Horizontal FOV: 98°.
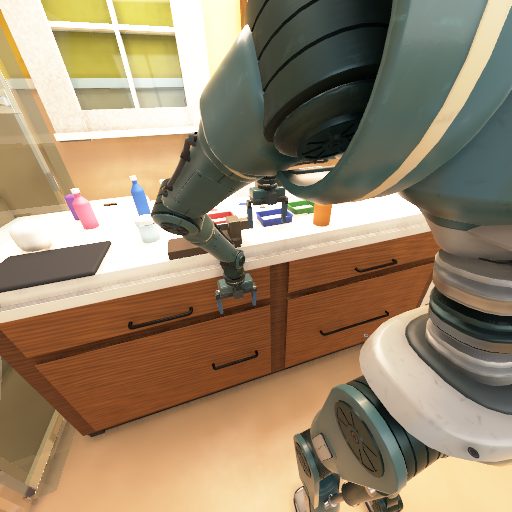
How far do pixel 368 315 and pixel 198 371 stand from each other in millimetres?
919

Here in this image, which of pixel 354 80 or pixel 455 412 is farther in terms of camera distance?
pixel 455 412

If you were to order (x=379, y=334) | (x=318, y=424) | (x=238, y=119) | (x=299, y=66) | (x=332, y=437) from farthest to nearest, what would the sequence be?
(x=318, y=424), (x=332, y=437), (x=379, y=334), (x=238, y=119), (x=299, y=66)

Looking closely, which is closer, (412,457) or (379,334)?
(412,457)

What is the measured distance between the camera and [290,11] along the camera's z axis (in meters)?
0.112

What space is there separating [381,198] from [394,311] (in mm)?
643

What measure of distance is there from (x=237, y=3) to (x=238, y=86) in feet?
6.690

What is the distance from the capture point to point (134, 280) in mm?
720

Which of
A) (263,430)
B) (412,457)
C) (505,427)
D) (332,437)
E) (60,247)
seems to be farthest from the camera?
(263,430)

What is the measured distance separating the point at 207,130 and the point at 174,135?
1837mm

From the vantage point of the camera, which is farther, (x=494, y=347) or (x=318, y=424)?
(x=318, y=424)

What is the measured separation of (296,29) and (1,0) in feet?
6.606

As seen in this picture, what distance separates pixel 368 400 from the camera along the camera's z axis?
0.284 metres

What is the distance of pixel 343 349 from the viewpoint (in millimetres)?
1385

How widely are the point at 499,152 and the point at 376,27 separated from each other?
116mm

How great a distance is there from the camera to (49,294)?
660 millimetres

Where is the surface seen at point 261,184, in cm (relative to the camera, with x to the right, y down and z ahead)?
(1.7, -22.0, 68.5)

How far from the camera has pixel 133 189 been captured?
990 mm

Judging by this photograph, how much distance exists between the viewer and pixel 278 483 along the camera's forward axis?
0.892 m

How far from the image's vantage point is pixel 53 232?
96.3 centimetres

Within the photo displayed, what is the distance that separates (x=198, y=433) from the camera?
1.047 meters

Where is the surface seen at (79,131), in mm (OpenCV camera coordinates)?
(-1146, -808, 1442)

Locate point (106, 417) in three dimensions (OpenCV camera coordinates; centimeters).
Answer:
(-65.4, 70.7, 97.3)
